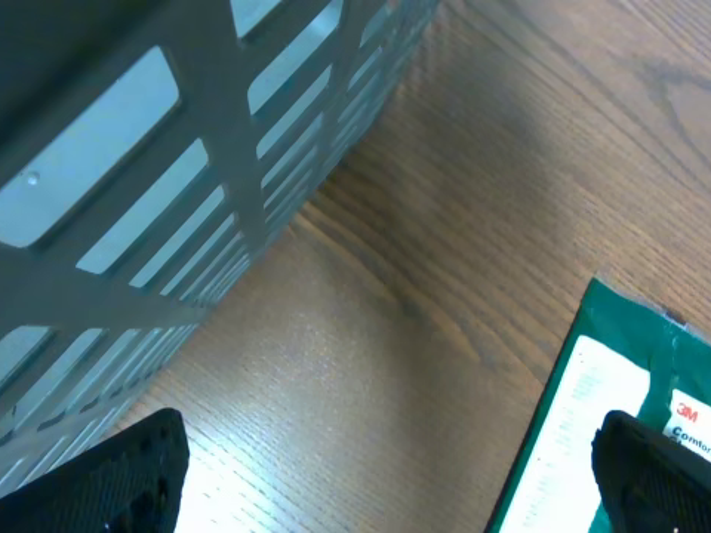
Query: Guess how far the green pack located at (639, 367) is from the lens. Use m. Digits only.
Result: 0.303
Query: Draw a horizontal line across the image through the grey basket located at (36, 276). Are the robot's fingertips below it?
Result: yes
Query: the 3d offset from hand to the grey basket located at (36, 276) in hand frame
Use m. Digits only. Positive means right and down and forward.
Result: [-0.042, -0.046, -0.019]
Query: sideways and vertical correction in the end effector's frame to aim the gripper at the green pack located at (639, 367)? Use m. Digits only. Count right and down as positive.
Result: [0.161, 0.119]
